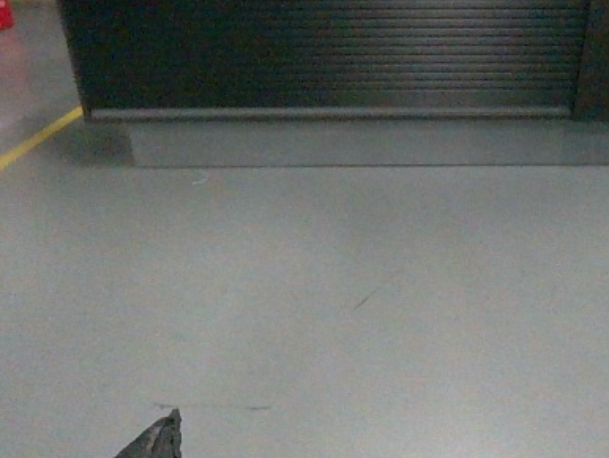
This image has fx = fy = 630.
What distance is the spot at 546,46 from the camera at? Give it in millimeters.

1561 millimeters, roughly.

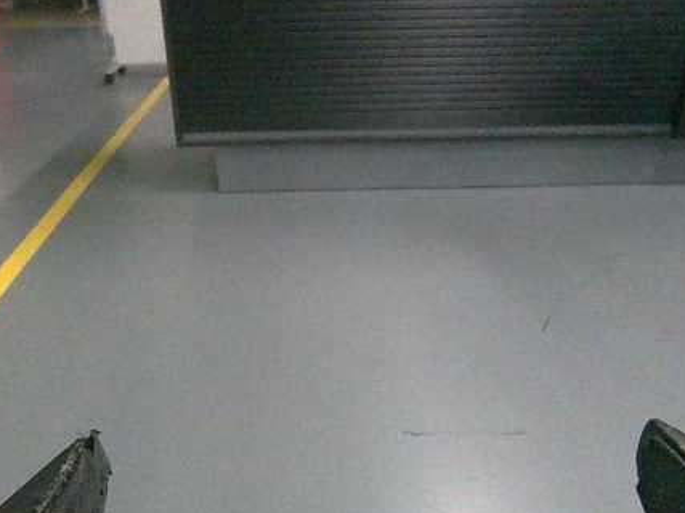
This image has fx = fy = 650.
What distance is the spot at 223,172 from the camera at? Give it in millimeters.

1772 millimeters, roughly.

